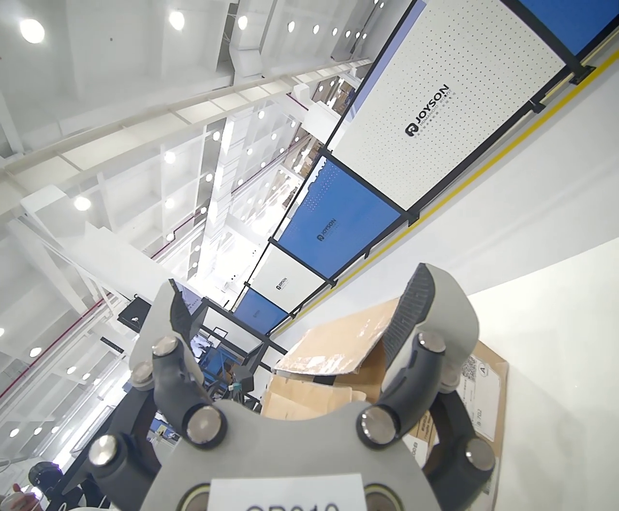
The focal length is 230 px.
Q1. Who is nearer to the camera, the spot at [474, 206] or the spot at [528, 342]?
A1. The spot at [528, 342]

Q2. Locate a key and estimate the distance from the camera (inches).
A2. I can't find the key in this picture.

Q3. How far back from the lens is the white label at [476, 382]?
A3. Approx. 9.4 inches

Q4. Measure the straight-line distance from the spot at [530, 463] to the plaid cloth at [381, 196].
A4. I can't answer that: there isn't a plaid cloth in the photo.

